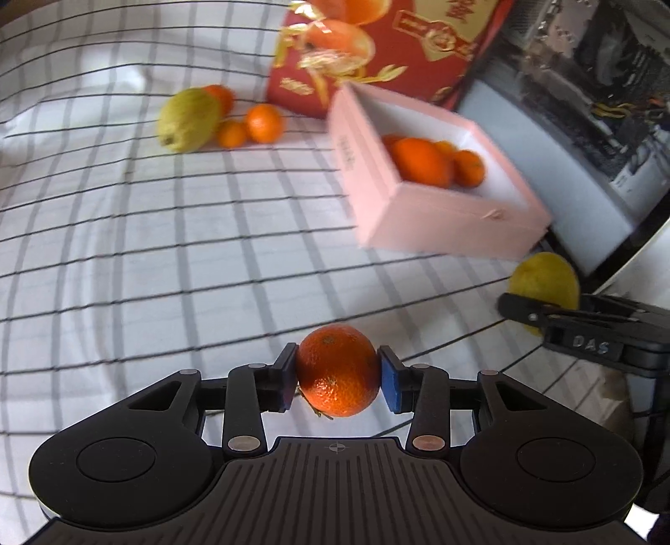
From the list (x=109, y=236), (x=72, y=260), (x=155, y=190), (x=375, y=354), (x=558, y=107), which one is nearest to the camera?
(x=375, y=354)

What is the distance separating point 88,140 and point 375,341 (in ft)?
1.15

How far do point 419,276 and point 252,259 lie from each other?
13.3 cm

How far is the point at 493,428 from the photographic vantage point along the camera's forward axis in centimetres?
6.2

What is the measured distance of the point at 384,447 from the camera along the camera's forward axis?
6.0 cm

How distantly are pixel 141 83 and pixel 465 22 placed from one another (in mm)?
383

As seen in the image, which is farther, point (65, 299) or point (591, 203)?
point (591, 203)

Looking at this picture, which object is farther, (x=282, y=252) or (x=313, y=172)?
(x=313, y=172)

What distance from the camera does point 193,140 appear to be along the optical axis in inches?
9.37

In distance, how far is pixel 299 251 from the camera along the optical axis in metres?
0.23

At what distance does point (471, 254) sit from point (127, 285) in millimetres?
292

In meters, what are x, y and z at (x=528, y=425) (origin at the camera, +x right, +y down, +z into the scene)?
(0.048, 0.037, 0.061)

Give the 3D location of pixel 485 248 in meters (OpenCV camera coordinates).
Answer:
(0.146, -0.028, 0.281)

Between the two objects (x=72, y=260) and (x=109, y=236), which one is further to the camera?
(x=109, y=236)

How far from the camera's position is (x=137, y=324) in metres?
0.16

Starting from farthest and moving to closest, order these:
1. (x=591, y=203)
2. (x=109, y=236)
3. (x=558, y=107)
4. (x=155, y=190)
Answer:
1. (x=558, y=107)
2. (x=591, y=203)
3. (x=155, y=190)
4. (x=109, y=236)

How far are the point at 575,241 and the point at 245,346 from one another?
1.162 feet

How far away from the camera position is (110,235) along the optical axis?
18.7 cm

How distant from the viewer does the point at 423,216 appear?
0.756ft

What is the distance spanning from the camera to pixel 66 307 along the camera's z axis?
147 mm

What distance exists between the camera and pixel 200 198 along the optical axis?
0.761 feet

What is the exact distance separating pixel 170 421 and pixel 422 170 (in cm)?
24.3

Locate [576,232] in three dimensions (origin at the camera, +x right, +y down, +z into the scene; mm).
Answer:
(277, -51, 279)
